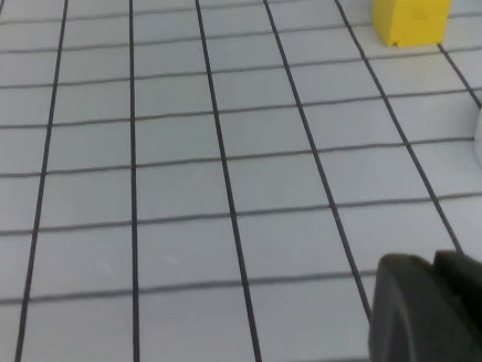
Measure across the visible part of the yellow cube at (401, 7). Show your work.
Physical span ≈ 5.0 cm
Endpoints: (373, 7), (450, 7)
Span in the image = 450 - 373 = 77 px
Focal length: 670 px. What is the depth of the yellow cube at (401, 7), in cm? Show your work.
Depth = focal length · physical span / span in the image = 670 · 5.0 / 77 = 43.5 cm
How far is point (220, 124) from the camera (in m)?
0.415
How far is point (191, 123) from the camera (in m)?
0.418
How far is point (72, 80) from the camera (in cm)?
46.4
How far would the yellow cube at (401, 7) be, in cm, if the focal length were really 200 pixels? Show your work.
Depth = focal length · physical span / span in the image = 200 · 5.0 / 77 = 13.0 cm
